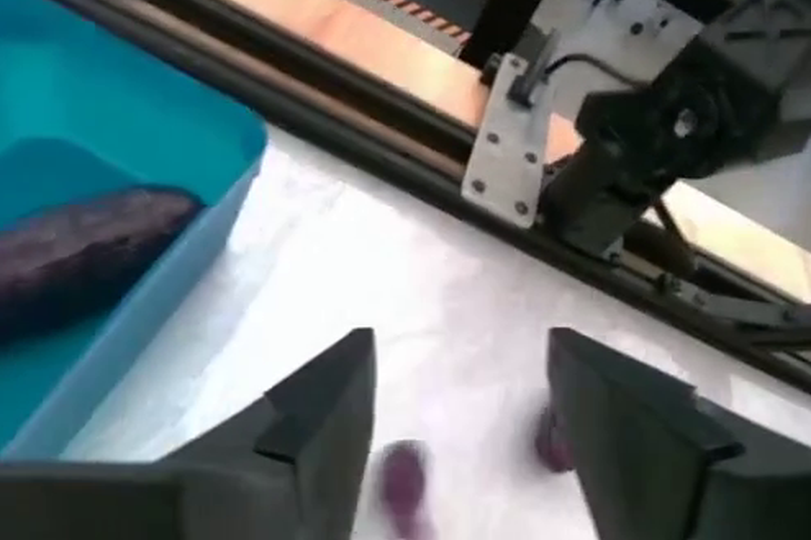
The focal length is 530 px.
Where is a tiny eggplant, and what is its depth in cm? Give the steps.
Location: (405, 485)
Edges: (380, 497), (426, 492)
Size in pixels = √((426 − 380)² + (497 − 492)²) = 46 px
Actual size ≈ 2.0 cm
Distance = focal length × actual size ÷ size in pixels = 530 × 2.0 ÷ 46 = 23.0 cm
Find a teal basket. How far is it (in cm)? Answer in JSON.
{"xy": [67, 151], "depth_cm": 25.0}
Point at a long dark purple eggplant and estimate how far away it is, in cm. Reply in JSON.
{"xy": [41, 272], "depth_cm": 18.4}
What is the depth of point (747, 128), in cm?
23.0
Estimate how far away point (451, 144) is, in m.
0.344
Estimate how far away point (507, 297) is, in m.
0.302
